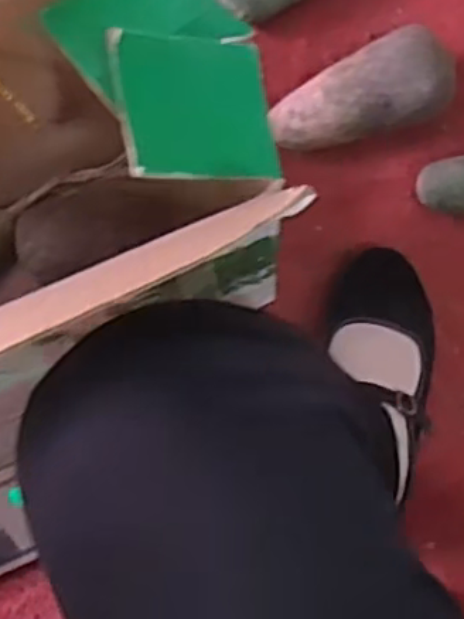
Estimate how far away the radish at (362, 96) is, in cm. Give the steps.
Edges: (275, 143), (451, 54)
True size: about 16.8 cm
Size in pixels = sqrt((451 - 275)^2 + (143 - 54)^2) = 197 px
Focal length: about 840 px
Distance from the camera = focal length * true size / size in pixels = 840 * 16.8 / 197 = 71.6 cm
